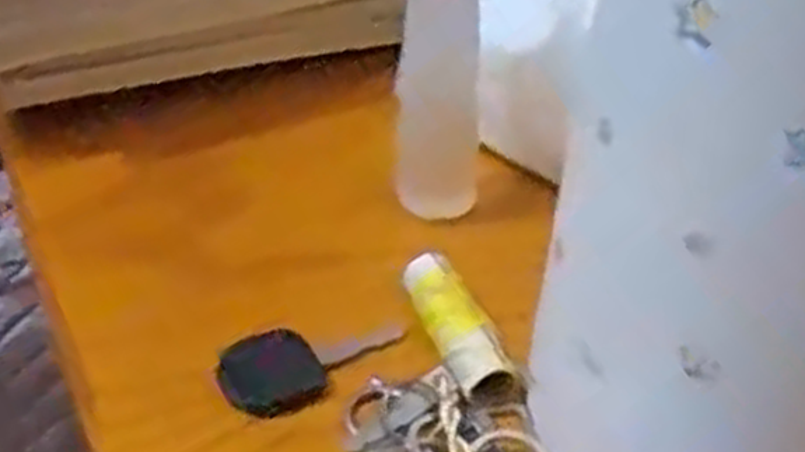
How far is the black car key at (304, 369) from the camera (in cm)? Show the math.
Edges: (218, 387), (403, 335)
Physical size ≈ 6.3 cm
Size in the image = √((403 − 218)² + (387 − 335)²) = 192 px
Focal length ≈ 1120 px
Depth = focal length × physical size / size in the image = 1120 × 6.3 / 192 = 36.8 cm
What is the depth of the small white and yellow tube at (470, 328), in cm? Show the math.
Edges: (420, 254), (500, 404)
Physical size ≈ 5.4 cm
Size in the image = √((500 − 420)² + (404 − 254)²) = 170 px
Depth = focal length × physical size / size in the image = 1120 × 5.4 / 170 = 35.6 cm
